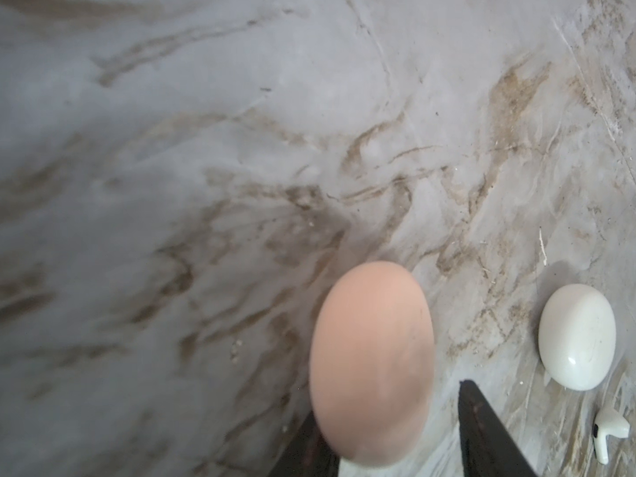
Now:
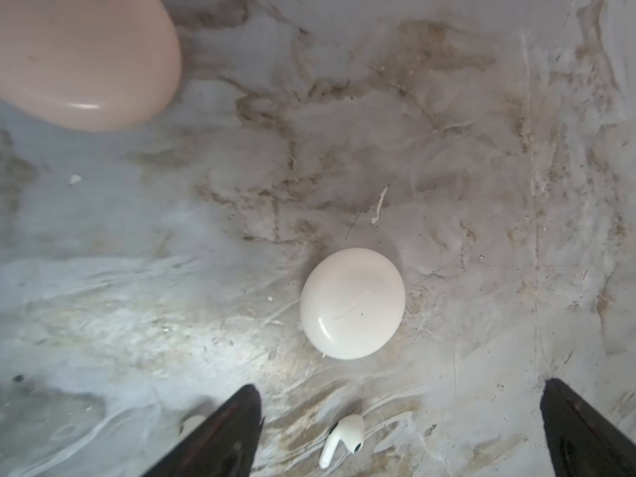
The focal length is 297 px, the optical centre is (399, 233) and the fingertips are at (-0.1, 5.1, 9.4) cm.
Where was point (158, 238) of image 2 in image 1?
[447, 411]
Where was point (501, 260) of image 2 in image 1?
[619, 209]
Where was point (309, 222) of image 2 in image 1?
[514, 304]
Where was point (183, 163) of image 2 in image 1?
[434, 343]
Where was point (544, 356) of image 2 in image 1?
out of view
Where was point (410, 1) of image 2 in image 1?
[487, 74]
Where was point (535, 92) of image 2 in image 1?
[581, 60]
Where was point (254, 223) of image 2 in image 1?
[488, 340]
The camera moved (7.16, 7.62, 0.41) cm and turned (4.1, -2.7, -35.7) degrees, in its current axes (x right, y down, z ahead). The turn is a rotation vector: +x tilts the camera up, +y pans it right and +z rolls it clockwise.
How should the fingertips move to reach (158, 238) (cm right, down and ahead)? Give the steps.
Match in image 1: (447, 411)
Lens distortion: small
With the camera's turn undone = (447, 411) rotated by (-4.1, 2.7, 35.7) degrees = (338, 439)
Parallax in y = 439 - 238 = 201 px
Pixels from centre = 439 - 233 = 206 px
Depth = (focal length * move down - pixels from centre * move ahead) / parallax = (297 * 7.62 - 206 * 0.41) / 201 = (2263.14 - 84.46) / 201 = 2178.68 / 201 = 10.8 cm
Right of the camera = (x - centre x) * depth / focal length = (158 - 399) * 10.8 / 297 = -8.8 cm
Down from the camera = (y - centre y) * depth / focal length = (238 - 233) * 10.8 / 297 = 0.2 cm
From the fingertips = (right, down, depth) - fingertips = (-8.8, 0.2, 10.8) - (-0.1, 5.1, 9.4) = (-8.7, -4.9, 1.4) cm
Is that point where the fingertips would close? no
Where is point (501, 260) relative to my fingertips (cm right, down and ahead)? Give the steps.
Match in image 1: (619, 209)
Lens distortion: small
With the camera's turn undone = (619, 209) rotated by (-4.1, 2.7, 35.7) degrees = (608, 372)
Parallax in y = 372 - 260 = 112 px
Pixels from centre = 372 - 233 = 139 px
Depth = (focal length * move down - pixels from centre * move ahead) / parallax = (297 * 7.62 - 139 * 0.41) / 112 = (2263.14 - 56.99) / 112 = 2206.15 / 112 = 19.7 cm
Right of the camera ≈ 6.7 cm
Down from the camera ≈ 1.6 cm
From the fingertips = (right, down, depth) - fingertips = (6.7, 1.6, 19.7) - (-0.1, 5.1, 9.4) = (6.8, -3.5, 10.3) cm
Is that point where the fingertips would close? no
